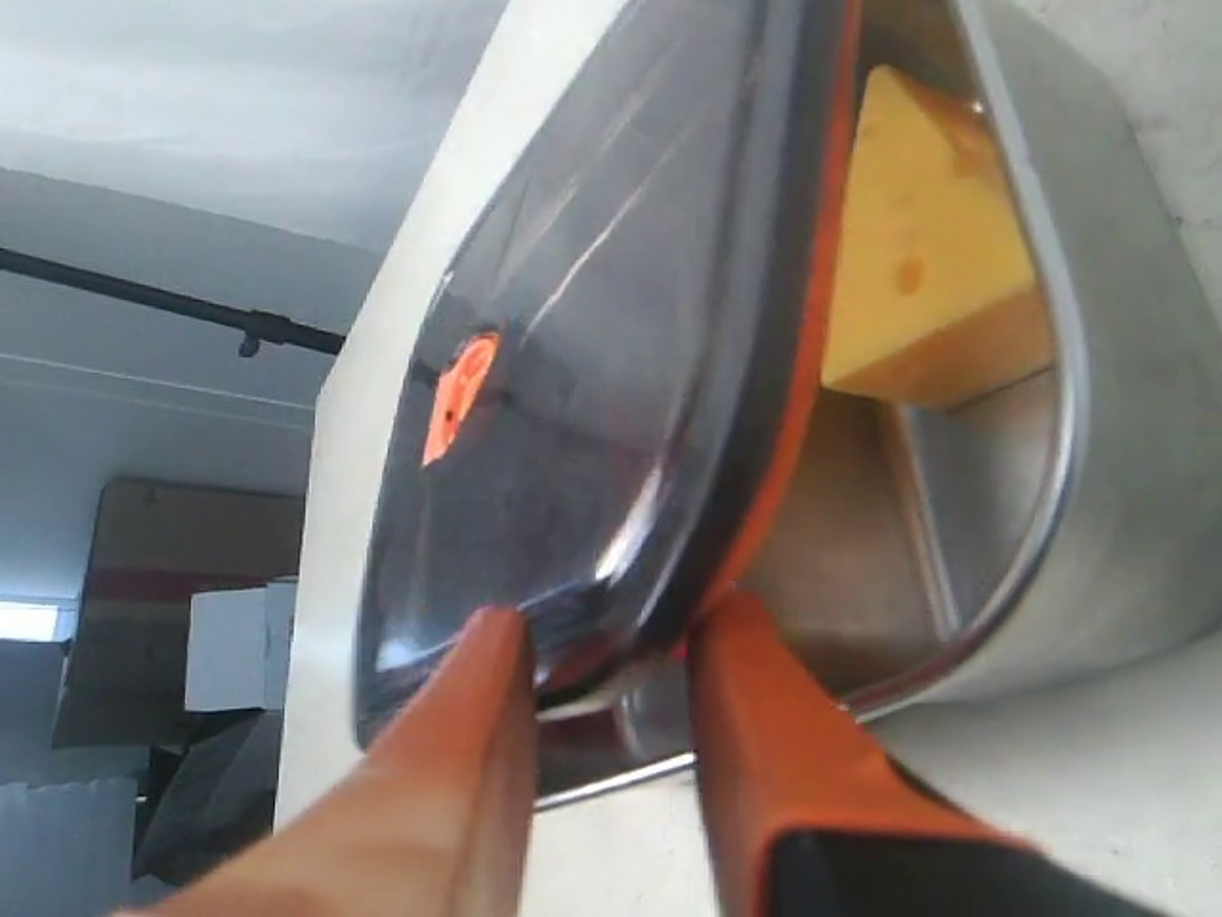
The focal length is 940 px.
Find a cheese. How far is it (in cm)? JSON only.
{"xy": [927, 230], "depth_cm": 18.0}
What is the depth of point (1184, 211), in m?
0.17
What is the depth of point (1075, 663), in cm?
15.4
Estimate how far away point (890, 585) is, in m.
0.20
